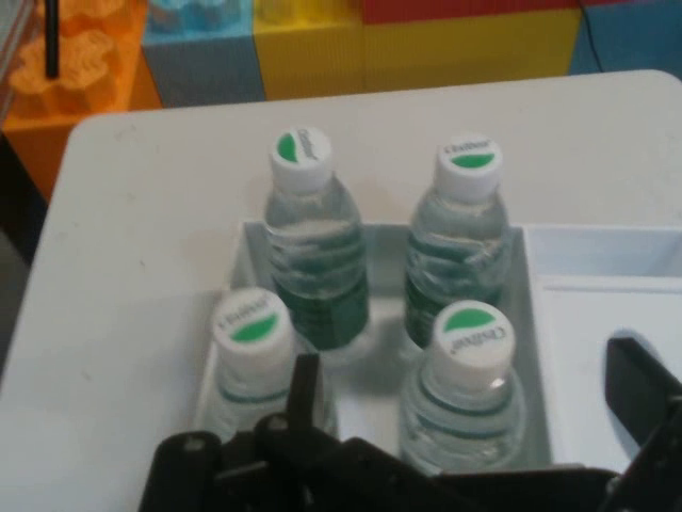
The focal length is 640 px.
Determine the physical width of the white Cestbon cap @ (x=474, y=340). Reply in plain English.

The white Cestbon cap @ (x=474, y=340) is roughly 3.3 cm across.

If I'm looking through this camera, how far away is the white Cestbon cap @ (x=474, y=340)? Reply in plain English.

From the viewpoint of this photo, the white Cestbon cap @ (x=474, y=340) is 26.5 cm away.

